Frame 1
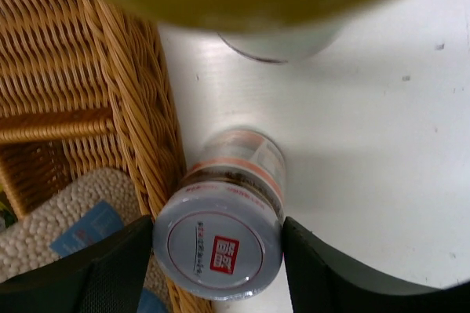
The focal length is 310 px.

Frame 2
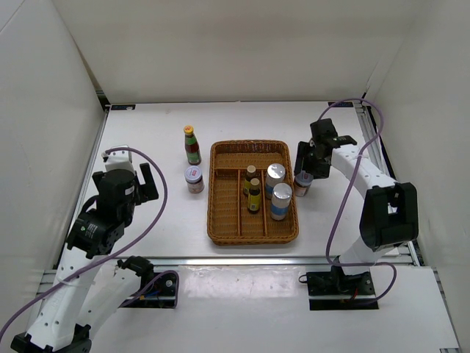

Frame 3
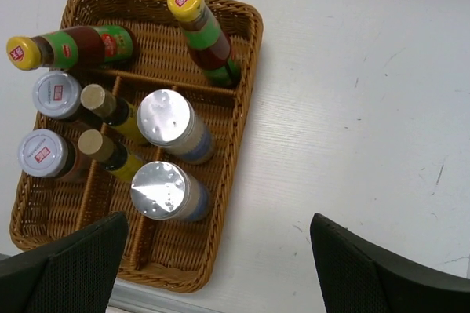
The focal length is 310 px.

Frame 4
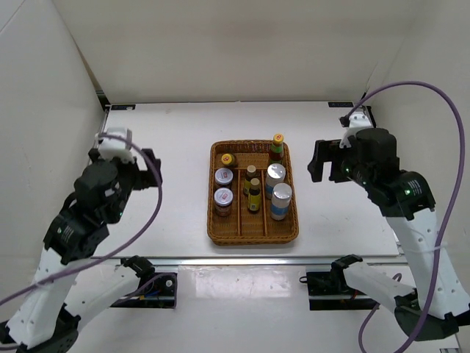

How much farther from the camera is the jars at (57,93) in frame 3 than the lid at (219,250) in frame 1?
9.8 inches
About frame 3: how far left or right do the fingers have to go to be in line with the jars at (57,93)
Left: 8.6 inches
